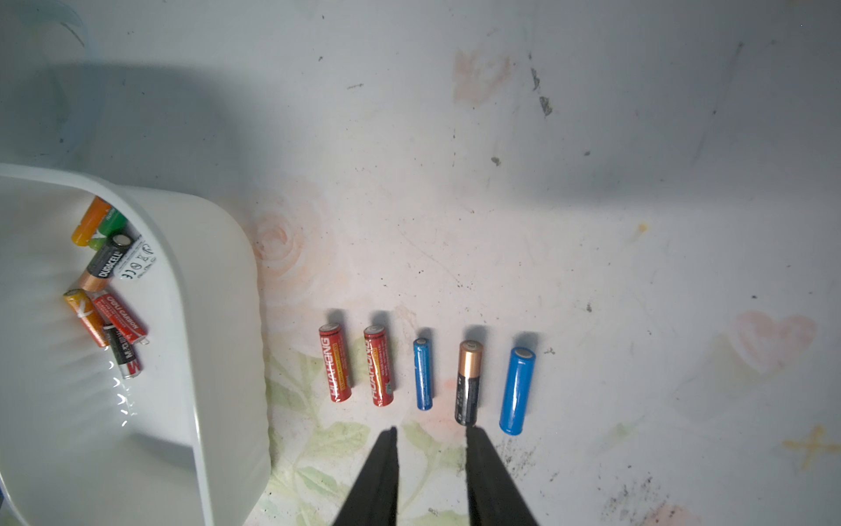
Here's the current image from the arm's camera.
What is the depth gap between the gripper fingertips and the blue battery seen at [521, 366], along the approach direction only? Give it in mm. A rough figure will do. -> approx. 65 mm
What is the depth gap between the gripper fingertips and the copper-and-black battery seen at [471, 349], along the approach direction only? Give it in mm. A rough figure will do. -> approx. 72 mm
Sighting down the gripper, is the copper-and-black battery seen at [471, 349] within 20 mm of that line? True or false? -> false
Quick one: is the blue battery seen at [521, 366] leftward of the tool tip? True or false? -> false
